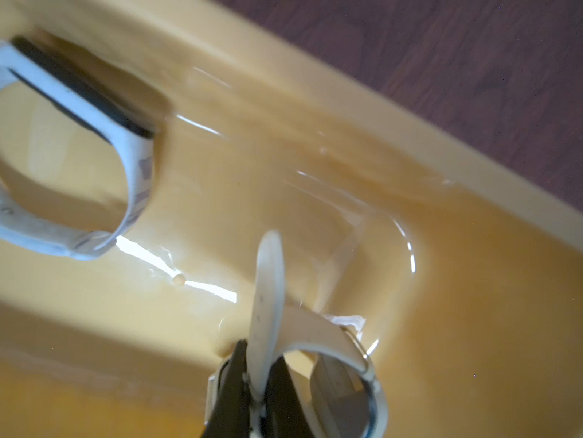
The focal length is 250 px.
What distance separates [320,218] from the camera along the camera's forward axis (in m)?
0.12

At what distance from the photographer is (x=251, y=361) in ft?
0.25

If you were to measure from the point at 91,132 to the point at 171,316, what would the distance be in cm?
8.4

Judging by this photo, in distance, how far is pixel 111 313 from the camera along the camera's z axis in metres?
0.11

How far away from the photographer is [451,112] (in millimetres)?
113

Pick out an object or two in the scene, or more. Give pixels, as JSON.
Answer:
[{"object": "watch", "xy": [269, 296]}]

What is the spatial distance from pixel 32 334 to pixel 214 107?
0.14 metres

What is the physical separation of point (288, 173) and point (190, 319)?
0.08 meters

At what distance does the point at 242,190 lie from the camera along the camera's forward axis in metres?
0.10

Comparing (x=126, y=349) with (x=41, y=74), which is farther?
(x=126, y=349)

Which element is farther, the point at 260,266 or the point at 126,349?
the point at 126,349

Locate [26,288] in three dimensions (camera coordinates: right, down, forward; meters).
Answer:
(-0.121, 0.030, 0.098)

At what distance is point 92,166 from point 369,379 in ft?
0.45

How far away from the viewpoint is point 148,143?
7.7 cm

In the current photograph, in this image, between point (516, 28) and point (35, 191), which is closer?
point (35, 191)

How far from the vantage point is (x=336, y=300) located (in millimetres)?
133

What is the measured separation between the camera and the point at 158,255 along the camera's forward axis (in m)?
0.10

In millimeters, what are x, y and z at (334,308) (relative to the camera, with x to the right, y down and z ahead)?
(22, 44, 134)
